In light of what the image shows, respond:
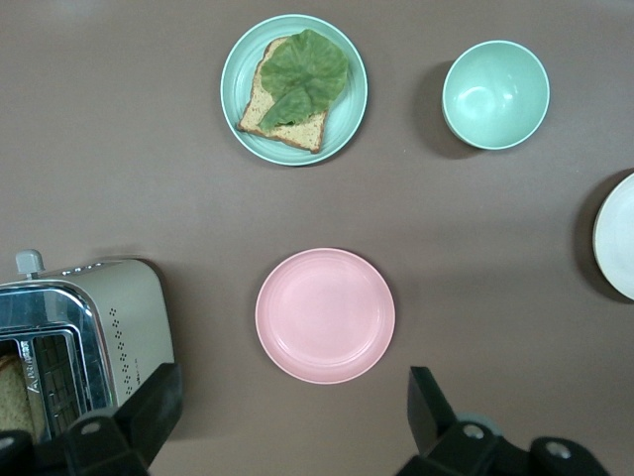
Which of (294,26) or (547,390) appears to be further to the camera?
(547,390)

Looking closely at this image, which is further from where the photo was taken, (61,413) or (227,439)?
(227,439)

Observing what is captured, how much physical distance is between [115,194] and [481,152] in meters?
0.533

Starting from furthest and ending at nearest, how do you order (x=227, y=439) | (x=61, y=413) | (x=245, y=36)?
(x=227, y=439) > (x=245, y=36) > (x=61, y=413)

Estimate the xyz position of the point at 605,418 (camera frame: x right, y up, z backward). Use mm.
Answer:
(429, -265, -573)

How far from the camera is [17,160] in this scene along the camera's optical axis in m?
0.557

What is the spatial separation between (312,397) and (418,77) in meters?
0.491

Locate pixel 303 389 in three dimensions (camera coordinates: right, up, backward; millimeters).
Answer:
(-25, -223, -582)

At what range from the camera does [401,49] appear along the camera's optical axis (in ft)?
1.746

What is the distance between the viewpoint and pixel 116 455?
0.301 feet

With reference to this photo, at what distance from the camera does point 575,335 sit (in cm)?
56.3

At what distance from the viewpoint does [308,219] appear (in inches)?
21.96

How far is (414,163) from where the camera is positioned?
21.51 inches

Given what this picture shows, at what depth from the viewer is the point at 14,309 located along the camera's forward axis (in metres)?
0.392

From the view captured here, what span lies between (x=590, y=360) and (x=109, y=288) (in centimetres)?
66.9

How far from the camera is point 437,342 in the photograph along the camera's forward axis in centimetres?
57.0

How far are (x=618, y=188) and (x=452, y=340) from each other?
1.022ft

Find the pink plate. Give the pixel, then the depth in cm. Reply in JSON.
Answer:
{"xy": [324, 315], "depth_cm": 56.7}
